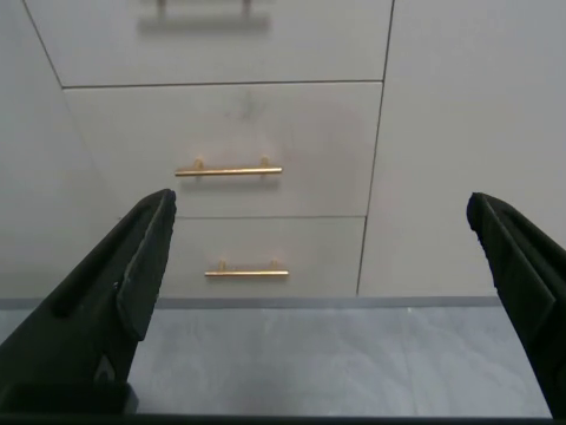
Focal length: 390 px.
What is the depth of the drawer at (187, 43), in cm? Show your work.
Actual size ≈ 39.4 cm
Edge pixels: (44, 43), (386, 43)
Size in pixels = 386 - 44 = 342 px
Depth = focal length · actual size / size in pixels = 390 · 39.4 / 342 = 44.9 cm
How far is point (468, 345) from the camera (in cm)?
74.1
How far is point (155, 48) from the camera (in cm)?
44.5
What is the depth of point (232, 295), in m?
0.790
